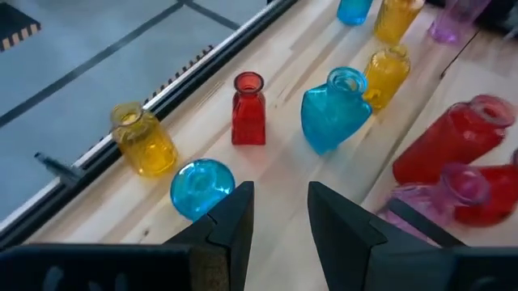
Prompt: Suppose the slim red vase at 248,104 and the yellow vase at 141,137 switched positions. On which side of the slim red vase at 248,104 would the yellow vase at 141,137 then be, left or right?
Options: left | right
Response: right

Prompt: Scanning the photo from left to right, which object comes up first: the yellow vase at 141,137 or the slim red vase at 248,104?
Options: the yellow vase | the slim red vase
Response: the yellow vase

